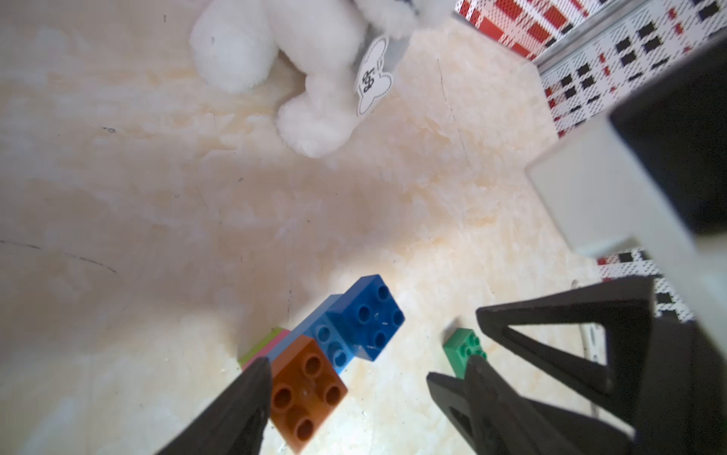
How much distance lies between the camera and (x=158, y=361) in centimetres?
14.8

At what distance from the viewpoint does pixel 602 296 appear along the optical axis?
0.11 metres

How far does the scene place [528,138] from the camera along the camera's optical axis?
47.5cm

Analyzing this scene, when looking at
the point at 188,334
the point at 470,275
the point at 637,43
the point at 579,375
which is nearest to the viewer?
the point at 579,375

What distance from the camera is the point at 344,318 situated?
0.13m

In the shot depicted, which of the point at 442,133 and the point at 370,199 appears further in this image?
the point at 442,133

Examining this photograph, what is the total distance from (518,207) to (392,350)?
0.30 metres

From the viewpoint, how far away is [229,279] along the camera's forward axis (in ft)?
0.57

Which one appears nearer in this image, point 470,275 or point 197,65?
point 197,65

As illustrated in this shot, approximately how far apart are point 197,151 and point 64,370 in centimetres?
13.3

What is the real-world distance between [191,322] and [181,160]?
10.1 centimetres

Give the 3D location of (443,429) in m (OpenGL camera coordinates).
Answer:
(0.071, -0.178, -0.238)

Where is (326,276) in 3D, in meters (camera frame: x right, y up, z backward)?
(-0.034, -0.040, -0.212)

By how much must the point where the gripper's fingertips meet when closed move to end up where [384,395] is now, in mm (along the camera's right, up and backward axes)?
(14, -84, -120)

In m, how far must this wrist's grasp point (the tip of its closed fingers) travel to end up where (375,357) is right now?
0.04

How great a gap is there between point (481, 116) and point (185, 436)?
0.46 meters

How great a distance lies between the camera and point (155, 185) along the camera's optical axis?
0.542ft

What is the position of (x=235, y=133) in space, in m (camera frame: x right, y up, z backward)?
(-0.103, 0.066, -0.199)

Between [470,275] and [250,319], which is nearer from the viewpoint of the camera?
[250,319]

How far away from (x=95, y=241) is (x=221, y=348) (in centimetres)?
9.1

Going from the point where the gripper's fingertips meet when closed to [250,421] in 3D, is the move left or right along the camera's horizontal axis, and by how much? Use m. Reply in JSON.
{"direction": "left", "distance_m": 0.038}

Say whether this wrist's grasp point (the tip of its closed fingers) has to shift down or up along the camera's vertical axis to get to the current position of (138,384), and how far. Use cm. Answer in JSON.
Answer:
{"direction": "down", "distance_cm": 3.3}

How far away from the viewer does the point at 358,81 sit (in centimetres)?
15.8

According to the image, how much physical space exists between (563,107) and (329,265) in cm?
69.9

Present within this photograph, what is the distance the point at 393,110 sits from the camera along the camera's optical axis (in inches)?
11.76

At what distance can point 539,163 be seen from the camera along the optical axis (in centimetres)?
6.4

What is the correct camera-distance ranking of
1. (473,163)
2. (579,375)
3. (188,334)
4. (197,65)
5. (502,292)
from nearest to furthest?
(579,375), (188,334), (197,65), (502,292), (473,163)
